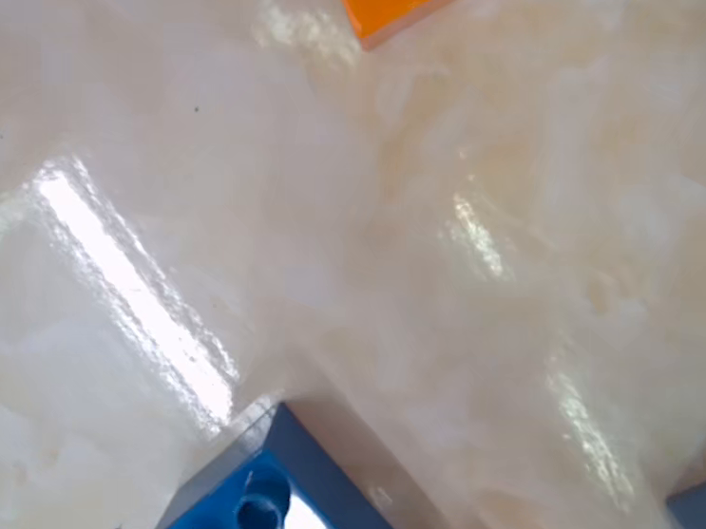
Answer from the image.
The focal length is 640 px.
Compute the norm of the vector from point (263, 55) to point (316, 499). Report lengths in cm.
7.4 centimeters

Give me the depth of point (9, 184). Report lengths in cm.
12.2 centimeters

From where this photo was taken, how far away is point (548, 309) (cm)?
12.2 centimeters

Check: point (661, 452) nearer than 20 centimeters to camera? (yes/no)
Yes

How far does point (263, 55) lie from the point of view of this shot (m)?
0.116 meters

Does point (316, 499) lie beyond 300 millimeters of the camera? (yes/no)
No

